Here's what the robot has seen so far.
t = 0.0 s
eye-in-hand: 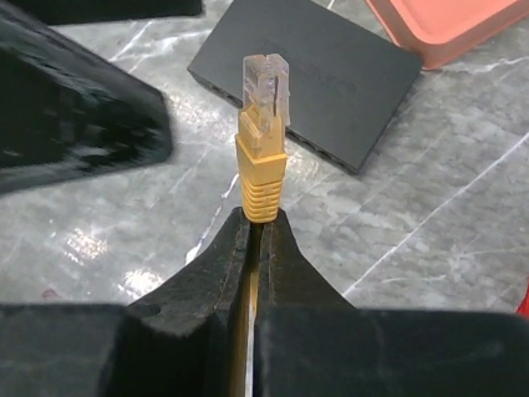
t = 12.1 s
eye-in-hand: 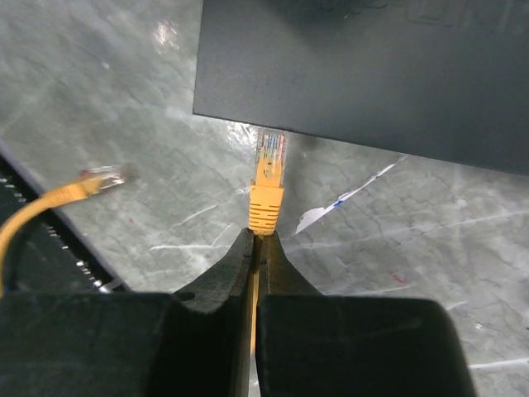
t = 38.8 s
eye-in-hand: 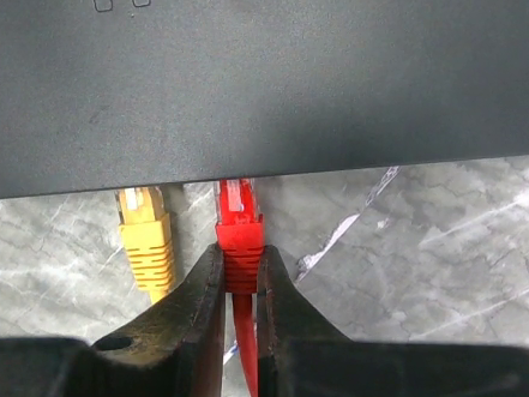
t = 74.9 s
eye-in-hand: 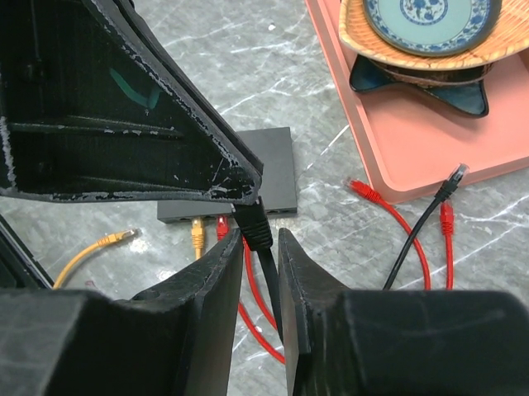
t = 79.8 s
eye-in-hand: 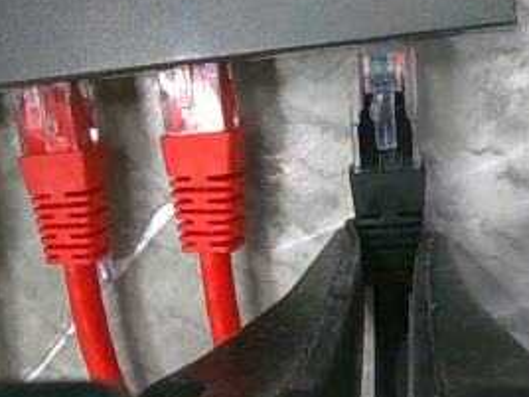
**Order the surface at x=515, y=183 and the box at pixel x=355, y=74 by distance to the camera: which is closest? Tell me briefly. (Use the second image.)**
The box at pixel x=355, y=74, it seems.

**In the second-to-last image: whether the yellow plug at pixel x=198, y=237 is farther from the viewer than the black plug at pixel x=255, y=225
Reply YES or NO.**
YES

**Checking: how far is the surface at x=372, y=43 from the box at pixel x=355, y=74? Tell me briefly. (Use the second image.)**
Roughly 0.5 inches.

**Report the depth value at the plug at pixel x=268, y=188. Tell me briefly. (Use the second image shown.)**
5.0 inches or so.

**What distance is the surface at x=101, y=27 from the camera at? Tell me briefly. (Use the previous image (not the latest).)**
Looks like 3.8 inches.

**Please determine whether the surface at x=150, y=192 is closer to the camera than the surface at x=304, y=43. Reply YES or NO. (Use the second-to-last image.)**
YES

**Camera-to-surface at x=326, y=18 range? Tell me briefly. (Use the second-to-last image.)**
Roughly 16.1 inches.

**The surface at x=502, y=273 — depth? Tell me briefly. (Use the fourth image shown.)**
Roughly 13.6 inches from the viewpoint.

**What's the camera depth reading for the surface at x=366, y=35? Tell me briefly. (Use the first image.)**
It's 14.5 inches away.

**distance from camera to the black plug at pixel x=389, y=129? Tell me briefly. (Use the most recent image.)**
Close to 5.2 inches.

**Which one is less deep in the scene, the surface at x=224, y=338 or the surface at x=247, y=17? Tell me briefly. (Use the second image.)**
It looks like the surface at x=224, y=338 is nearer.

